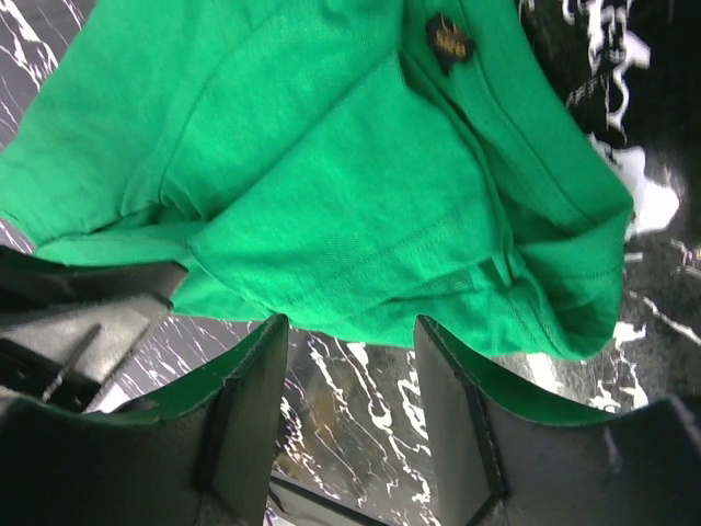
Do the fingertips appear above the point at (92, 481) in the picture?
Yes.
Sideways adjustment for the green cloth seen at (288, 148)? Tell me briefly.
29mm left.
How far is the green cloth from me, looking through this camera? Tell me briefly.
Close to 203mm.
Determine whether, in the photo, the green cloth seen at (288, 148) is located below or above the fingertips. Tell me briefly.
The green cloth seen at (288, 148) appears above the fingertips in the photo.
